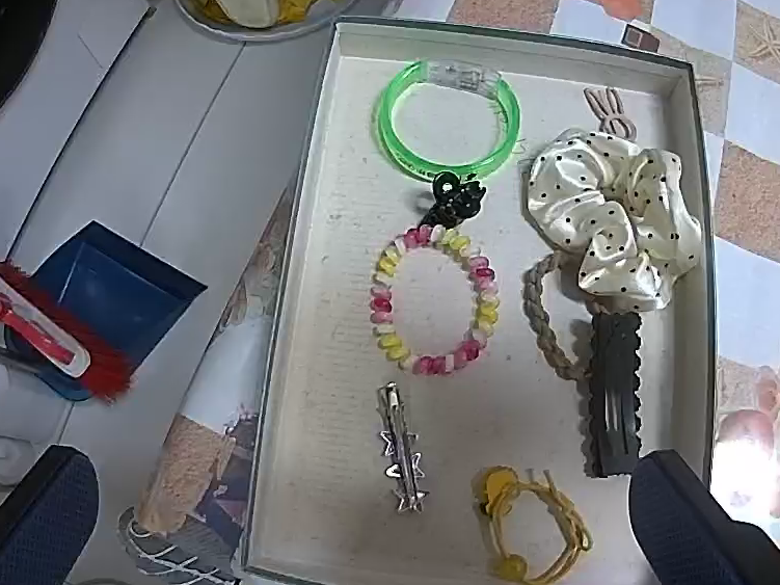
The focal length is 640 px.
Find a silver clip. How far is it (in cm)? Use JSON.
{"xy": [403, 456], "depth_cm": 29.5}
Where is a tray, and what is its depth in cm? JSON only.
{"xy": [328, 527], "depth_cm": 29.2}
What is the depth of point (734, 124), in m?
0.350
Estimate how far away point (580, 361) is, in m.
0.308
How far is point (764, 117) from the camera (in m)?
0.350
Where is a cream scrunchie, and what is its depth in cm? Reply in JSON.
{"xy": [604, 198], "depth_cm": 31.9}
